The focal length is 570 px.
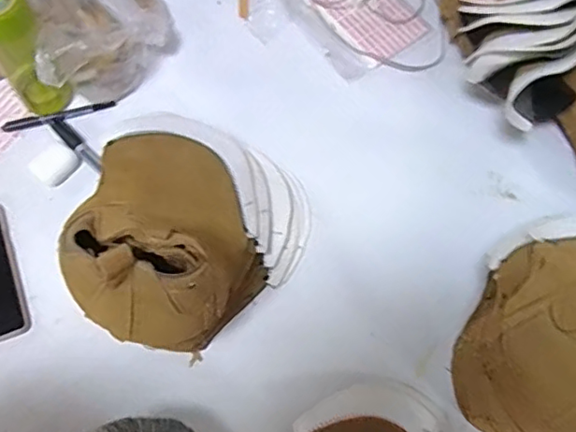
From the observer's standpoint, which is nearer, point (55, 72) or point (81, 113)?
point (55, 72)

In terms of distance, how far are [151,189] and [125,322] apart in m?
0.126

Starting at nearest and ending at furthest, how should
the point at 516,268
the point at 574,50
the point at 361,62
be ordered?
the point at 516,268 < the point at 574,50 < the point at 361,62

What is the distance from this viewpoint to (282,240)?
2.182 feet

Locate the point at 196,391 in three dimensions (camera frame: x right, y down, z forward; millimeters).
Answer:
(-100, 192, 625)

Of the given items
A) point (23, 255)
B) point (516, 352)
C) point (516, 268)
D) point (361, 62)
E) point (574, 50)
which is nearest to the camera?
point (516, 352)

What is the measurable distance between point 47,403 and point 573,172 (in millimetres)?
691

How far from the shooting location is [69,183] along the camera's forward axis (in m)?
0.711

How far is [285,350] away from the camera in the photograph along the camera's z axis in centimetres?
64.8

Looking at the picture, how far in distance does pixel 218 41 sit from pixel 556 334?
59.6 cm

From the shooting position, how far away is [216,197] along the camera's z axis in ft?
1.904

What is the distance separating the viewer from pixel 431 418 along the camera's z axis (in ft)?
2.046

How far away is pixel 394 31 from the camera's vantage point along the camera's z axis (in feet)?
2.690

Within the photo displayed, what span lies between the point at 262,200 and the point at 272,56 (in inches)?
9.75

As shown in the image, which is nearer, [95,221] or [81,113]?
[95,221]

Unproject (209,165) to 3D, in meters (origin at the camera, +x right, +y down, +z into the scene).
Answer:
(-0.082, -0.053, 0.600)

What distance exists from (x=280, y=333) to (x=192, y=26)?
0.459 meters

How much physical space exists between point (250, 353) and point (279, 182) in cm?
20.4

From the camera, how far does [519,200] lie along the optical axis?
0.737m

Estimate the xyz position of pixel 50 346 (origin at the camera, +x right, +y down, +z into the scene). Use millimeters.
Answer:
(-266, 146, 634)

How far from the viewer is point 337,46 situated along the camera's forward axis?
2.630 feet

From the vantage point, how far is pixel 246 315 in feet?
2.149

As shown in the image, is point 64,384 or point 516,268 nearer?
point 516,268
